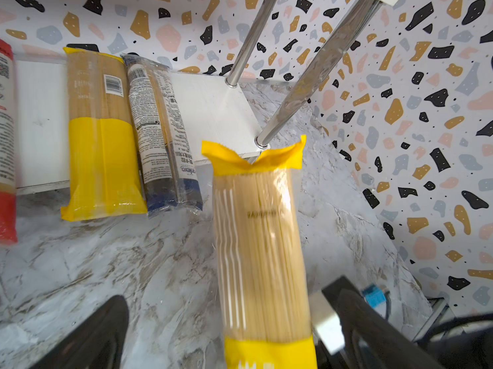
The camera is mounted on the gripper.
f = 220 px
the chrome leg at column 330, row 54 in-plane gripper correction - right 137 millimetres, then up 96 millimetres
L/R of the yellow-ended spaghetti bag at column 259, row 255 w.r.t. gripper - right
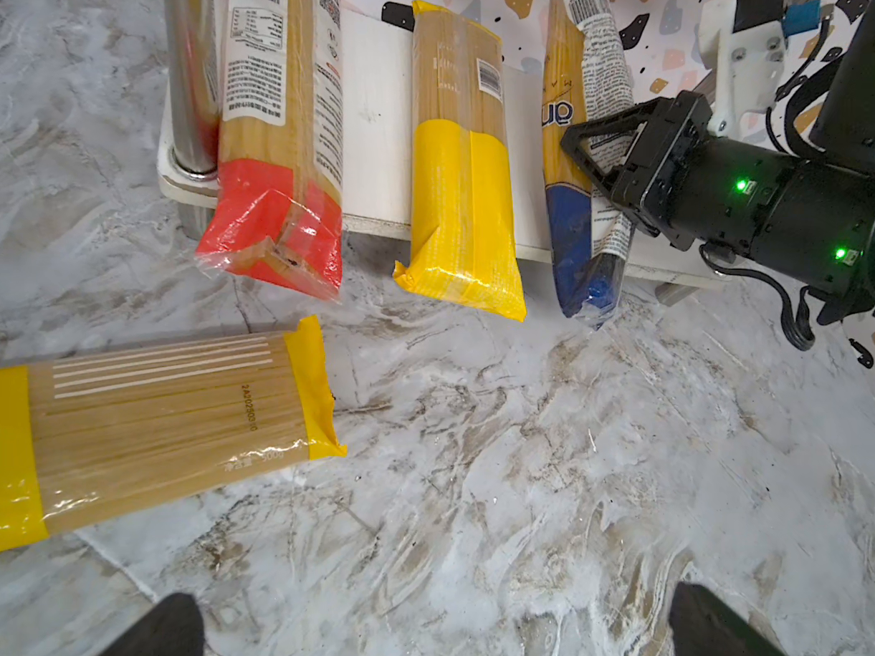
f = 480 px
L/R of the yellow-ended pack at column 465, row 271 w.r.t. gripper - right
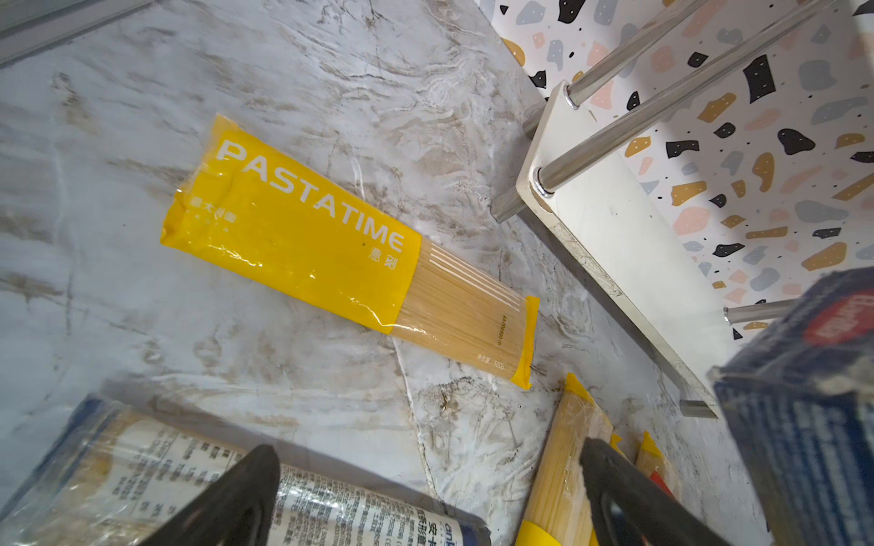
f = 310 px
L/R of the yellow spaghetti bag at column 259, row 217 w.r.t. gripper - left
